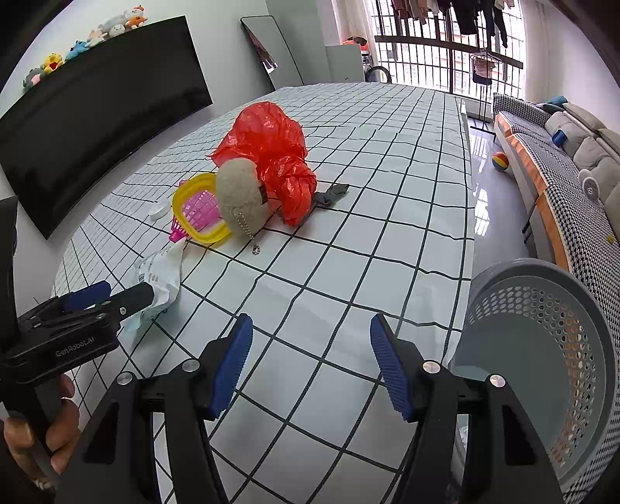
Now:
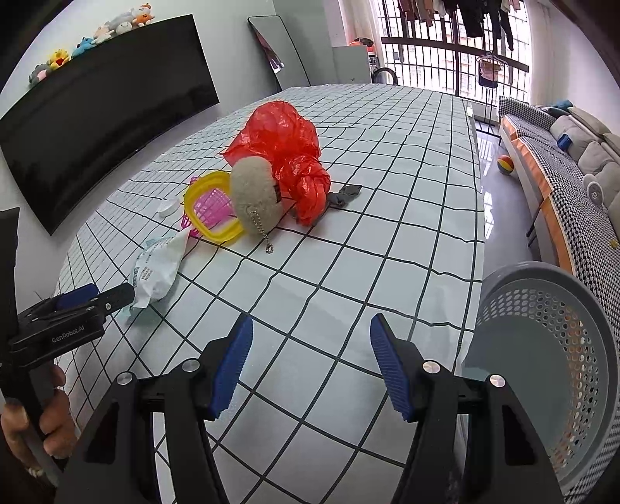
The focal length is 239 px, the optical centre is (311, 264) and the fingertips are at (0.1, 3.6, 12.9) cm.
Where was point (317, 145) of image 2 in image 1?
[303, 145]
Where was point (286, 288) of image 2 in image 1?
[272, 289]
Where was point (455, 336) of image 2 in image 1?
[442, 336]
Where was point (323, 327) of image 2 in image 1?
[308, 327]
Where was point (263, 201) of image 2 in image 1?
[248, 203]
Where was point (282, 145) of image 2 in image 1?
[267, 146]
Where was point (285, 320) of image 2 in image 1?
[271, 321]
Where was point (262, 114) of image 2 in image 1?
[247, 115]
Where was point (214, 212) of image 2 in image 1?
[204, 214]
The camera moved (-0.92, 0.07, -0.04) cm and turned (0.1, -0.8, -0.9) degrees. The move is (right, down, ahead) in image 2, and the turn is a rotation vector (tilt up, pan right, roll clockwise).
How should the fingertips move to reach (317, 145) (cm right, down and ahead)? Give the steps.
In image 1: (303, 145)
Lens distortion: small
Corrected for the turn = (303, 145) rotated by (-0.1, 0.8, 0.9) degrees = (308, 145)
Disparity in x = 308 - 317 = -9 px, too small to triangulate
Depth ~ 22.1 cm
Right of the camera ~ 0.6 cm
Down from the camera ~ -12.1 cm
From the fingertips = (right, down, depth) - fingertips = (0.6, -12.1, 22.1) - (0.1, 3.6, 12.9) = (0.5, -15.7, 9.2) cm
Between the fingers? no
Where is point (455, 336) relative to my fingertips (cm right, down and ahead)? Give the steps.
In image 1: (442, 336)
Lens distortion: too large to triangulate
Depth ~ 12.8 cm
Right of the camera ~ 9.3 cm
Down from the camera ~ 4.6 cm
From the fingertips = (right, down, depth) - fingertips = (9.3, 4.6, 12.8) - (0.1, 3.6, 12.9) = (9.2, 1.0, -0.1) cm
Between the fingers? no
